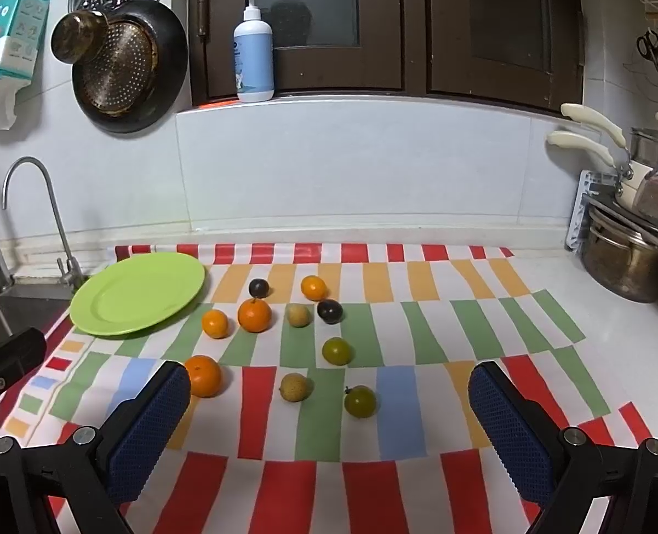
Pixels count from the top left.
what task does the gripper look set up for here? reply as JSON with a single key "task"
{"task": "picking up small fruits from the cloth, probably to put them on the plate"}
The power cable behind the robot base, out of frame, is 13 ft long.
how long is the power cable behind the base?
13 ft long
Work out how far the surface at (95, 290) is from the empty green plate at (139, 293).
85 mm
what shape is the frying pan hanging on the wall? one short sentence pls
The frying pan is round.
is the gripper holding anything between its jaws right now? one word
No
